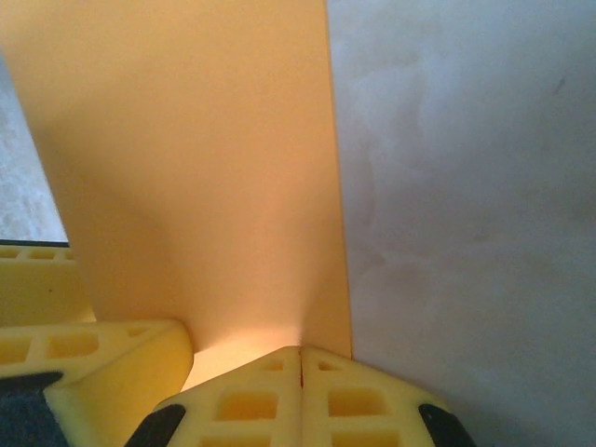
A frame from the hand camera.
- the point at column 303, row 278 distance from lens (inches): 3.2
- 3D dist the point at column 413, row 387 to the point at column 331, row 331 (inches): 0.8
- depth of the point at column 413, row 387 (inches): 2.7
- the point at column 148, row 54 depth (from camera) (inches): 3.1
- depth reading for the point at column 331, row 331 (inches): 3.2
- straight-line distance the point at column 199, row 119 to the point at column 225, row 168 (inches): 0.5
